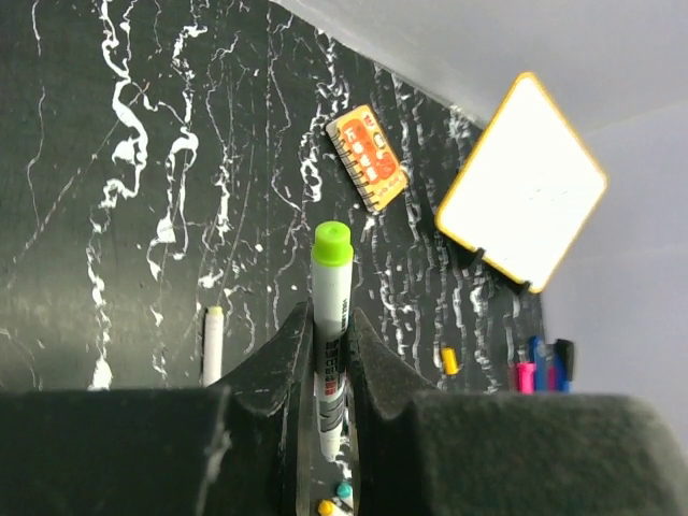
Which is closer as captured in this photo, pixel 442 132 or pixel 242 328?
pixel 242 328

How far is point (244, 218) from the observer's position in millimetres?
354

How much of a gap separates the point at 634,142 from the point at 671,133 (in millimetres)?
50

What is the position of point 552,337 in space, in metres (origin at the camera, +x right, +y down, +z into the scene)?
(0.389, 0.137, 0.755)

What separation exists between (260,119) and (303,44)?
11.8 cm

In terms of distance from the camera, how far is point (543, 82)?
621 mm

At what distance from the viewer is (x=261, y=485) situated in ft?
0.147

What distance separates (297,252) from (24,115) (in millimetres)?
220

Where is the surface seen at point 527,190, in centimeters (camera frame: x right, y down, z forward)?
(25.7, -9.4, 56.4)

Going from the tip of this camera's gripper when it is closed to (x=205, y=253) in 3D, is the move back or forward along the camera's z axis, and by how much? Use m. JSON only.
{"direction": "forward", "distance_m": 0.176}

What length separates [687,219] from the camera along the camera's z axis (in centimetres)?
65.6

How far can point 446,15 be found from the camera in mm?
479

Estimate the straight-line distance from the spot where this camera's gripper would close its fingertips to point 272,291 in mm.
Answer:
220

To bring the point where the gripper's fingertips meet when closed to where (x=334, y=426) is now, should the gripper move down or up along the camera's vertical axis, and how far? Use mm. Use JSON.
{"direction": "down", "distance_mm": 36}

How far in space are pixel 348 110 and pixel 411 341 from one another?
270 millimetres

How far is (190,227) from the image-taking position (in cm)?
32.0

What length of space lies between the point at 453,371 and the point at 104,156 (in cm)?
43.4

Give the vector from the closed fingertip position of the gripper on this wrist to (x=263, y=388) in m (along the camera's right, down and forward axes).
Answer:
(-0.011, 0.004, -0.073)

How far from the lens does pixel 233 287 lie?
33.8 centimetres

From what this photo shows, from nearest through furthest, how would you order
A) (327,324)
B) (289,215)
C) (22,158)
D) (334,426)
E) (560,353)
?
1. (327,324)
2. (334,426)
3. (22,158)
4. (289,215)
5. (560,353)

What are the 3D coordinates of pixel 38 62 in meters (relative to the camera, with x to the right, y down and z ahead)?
(-0.191, -0.127, 0.266)

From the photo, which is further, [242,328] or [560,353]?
[560,353]

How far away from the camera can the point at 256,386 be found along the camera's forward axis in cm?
7.7

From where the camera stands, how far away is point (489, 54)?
55.3 cm

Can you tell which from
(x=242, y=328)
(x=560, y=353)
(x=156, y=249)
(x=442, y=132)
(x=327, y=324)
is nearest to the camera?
(x=327, y=324)

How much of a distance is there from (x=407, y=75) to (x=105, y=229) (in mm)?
446

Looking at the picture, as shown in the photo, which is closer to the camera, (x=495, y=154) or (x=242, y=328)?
(x=242, y=328)
